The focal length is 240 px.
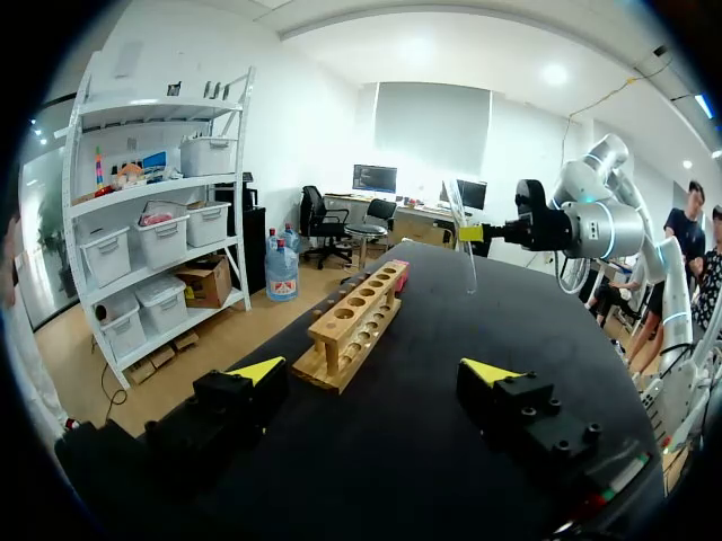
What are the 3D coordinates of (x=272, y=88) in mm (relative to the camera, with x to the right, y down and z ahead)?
(-929, -1748, 1561)

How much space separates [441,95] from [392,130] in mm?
811

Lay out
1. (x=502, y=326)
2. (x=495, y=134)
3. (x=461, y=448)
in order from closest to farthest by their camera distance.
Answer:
1. (x=461, y=448)
2. (x=502, y=326)
3. (x=495, y=134)

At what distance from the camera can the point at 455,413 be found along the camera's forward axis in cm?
23.2

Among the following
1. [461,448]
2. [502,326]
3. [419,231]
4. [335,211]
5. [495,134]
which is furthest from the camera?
[335,211]

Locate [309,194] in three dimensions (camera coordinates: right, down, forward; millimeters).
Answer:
(-640, -833, 2289)

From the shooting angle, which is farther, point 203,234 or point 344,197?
point 344,197

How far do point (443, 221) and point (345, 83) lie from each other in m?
2.20

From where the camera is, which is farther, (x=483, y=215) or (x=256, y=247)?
(x=483, y=215)

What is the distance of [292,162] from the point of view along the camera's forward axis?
7.203 ft

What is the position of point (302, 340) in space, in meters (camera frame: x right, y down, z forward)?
(-0.102, 0.097, 0.332)

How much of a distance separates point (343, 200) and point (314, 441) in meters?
2.66

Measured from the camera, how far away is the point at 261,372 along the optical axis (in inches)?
3.35

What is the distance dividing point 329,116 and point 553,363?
9.933 ft

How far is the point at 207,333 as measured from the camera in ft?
4.25

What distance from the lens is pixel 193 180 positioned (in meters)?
0.95

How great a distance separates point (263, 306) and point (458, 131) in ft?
9.04

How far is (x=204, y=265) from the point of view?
1.28 meters

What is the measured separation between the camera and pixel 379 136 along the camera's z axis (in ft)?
9.00

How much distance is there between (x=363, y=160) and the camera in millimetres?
2949

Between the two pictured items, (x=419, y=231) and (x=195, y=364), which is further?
(x=419, y=231)

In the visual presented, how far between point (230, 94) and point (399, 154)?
6.916ft

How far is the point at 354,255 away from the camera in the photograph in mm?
2968
